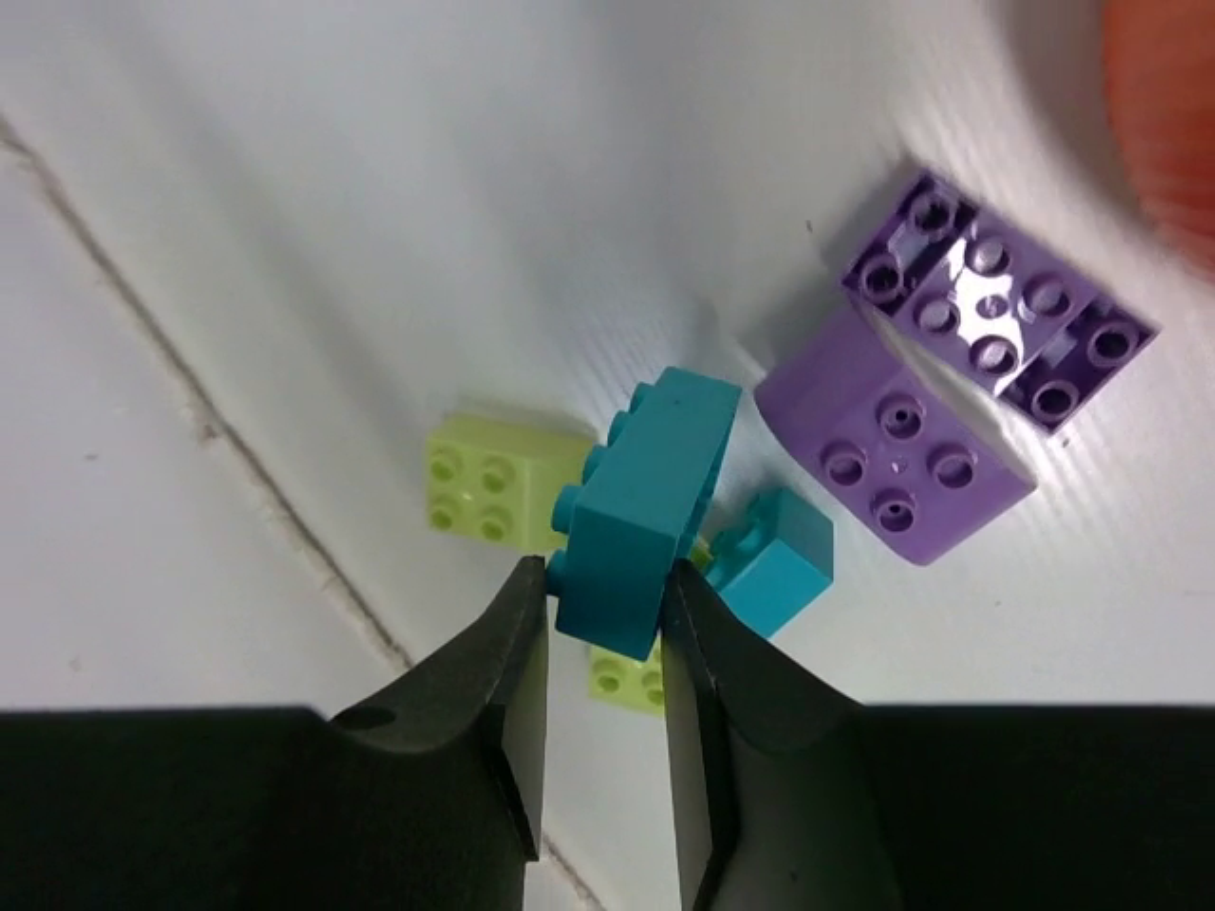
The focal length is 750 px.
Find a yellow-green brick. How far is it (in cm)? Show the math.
Location: (496, 483)
Edge pixels: (485, 540), (514, 426)
Span in pixels = sqrt((514 - 485)^2 + (540 - 426)^2) = 118 px
True span: about 3.5 cm
Depth = focal length * true span / span in pixels = 750 * 3.5 / 118 = 22.2 cm
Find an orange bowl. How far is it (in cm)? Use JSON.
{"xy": [1158, 38], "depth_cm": 12.3}
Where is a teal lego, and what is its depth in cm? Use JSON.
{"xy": [635, 513], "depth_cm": 13.0}
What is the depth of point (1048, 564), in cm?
20.5
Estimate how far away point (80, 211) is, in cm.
23.3
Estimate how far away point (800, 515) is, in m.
0.205
